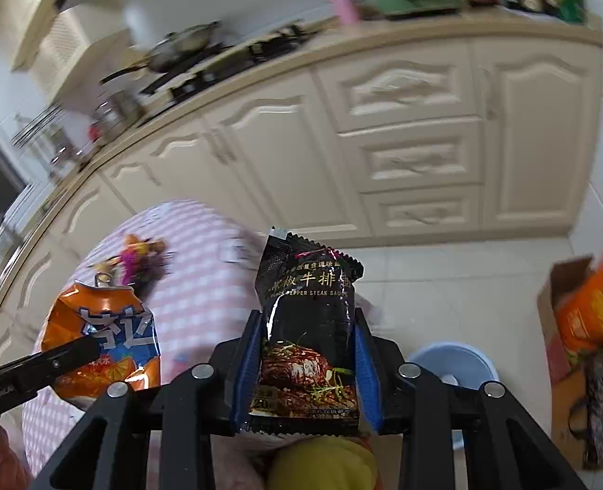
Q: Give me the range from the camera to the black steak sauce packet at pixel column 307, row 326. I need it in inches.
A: About 4.1 in from the camera.
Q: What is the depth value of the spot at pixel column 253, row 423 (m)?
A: Roughly 0.091 m from the viewpoint.
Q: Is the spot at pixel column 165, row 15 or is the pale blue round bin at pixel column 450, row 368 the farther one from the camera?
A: That would be the spot at pixel column 165, row 15.
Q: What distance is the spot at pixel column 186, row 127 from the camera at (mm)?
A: I'd estimate 876 mm.
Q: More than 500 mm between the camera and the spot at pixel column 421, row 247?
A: Yes
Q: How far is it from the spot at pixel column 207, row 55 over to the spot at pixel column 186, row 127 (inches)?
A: 14.9 in or so.
